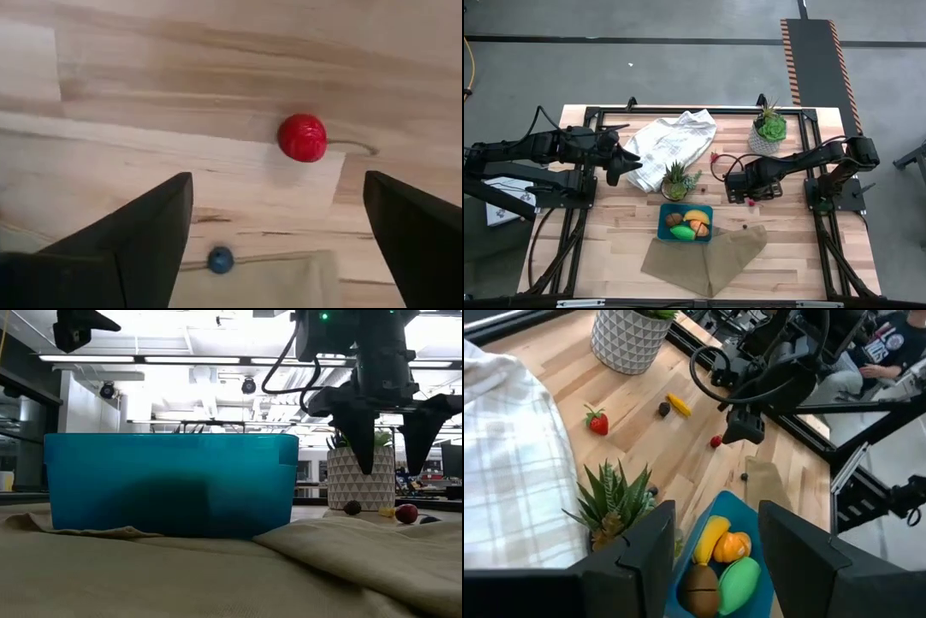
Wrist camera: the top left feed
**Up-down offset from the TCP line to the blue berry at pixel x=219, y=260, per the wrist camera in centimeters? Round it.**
Down by 8 cm.

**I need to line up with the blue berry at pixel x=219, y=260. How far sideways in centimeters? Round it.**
Left by 3 cm.

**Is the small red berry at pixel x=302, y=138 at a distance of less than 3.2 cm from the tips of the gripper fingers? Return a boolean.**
False

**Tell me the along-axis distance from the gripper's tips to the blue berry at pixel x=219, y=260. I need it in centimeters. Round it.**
~5 cm.

